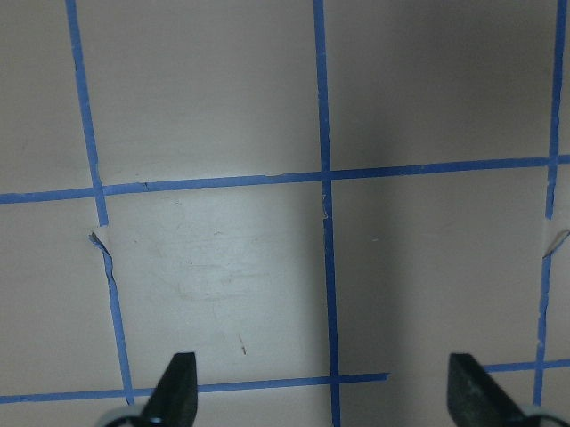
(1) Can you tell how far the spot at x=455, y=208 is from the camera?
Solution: about 444 millimetres
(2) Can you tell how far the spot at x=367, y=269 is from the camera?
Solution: about 455 millimetres
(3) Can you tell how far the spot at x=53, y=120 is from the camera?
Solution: about 417 millimetres
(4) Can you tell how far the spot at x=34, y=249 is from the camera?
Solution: about 443 millimetres
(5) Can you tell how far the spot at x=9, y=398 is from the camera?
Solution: about 478 millimetres
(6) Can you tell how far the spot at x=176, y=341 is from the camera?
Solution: about 468 millimetres
